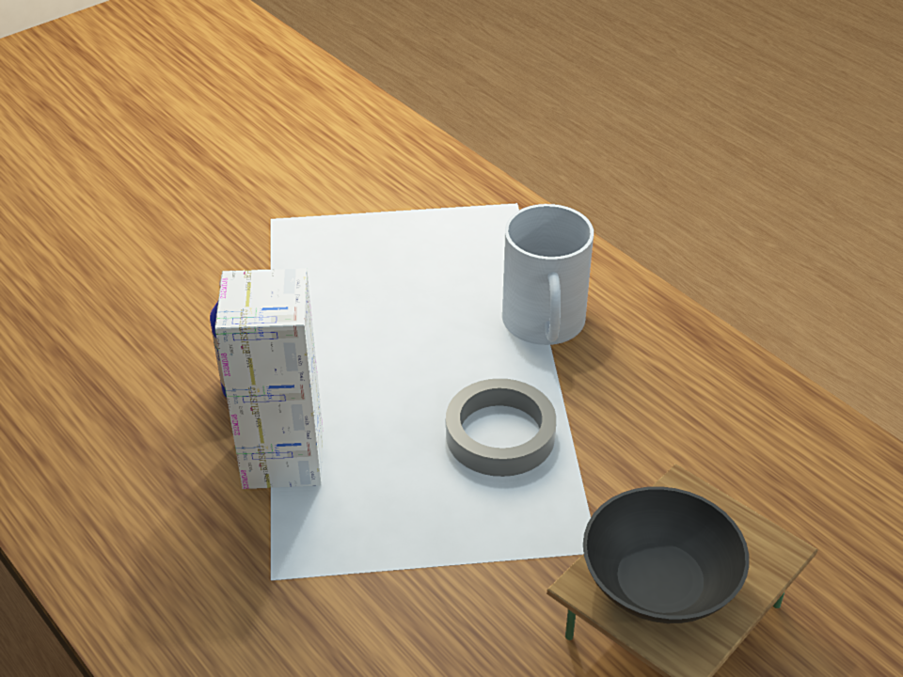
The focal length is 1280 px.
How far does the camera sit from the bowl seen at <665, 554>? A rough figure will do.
around 100 cm
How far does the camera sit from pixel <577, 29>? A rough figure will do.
around 304 cm
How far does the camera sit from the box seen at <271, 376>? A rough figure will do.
around 105 cm
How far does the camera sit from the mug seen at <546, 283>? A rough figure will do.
around 123 cm
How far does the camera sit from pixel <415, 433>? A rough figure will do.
around 120 cm
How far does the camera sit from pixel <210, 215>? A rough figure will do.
around 144 cm
